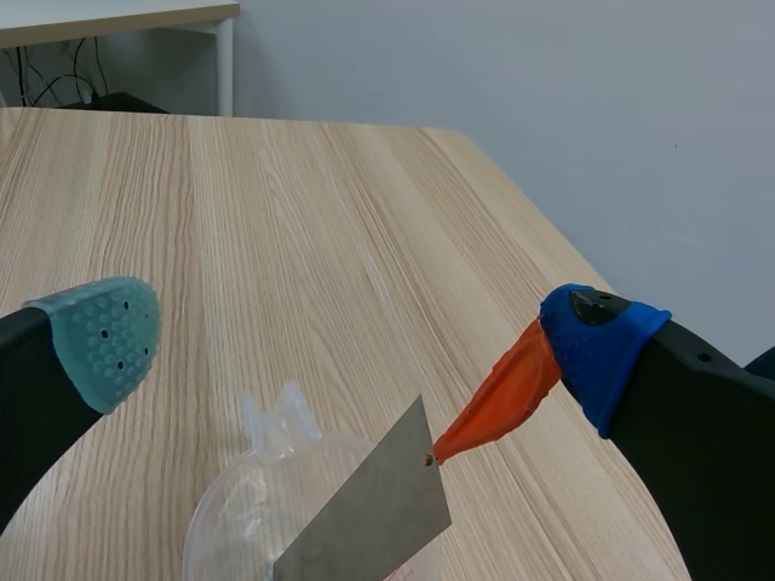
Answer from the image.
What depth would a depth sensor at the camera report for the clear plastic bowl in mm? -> Around 260 mm
